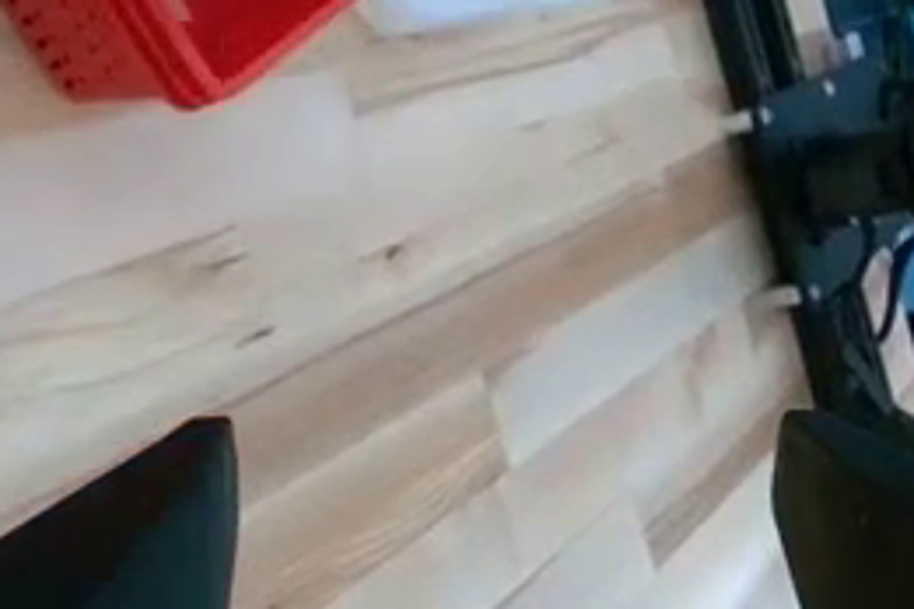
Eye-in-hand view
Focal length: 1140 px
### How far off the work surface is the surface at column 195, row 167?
Its height is 0.0 cm.

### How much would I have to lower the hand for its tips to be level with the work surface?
The tips are 22.5 cm up.

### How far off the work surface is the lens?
The camera is at 29.4 cm.

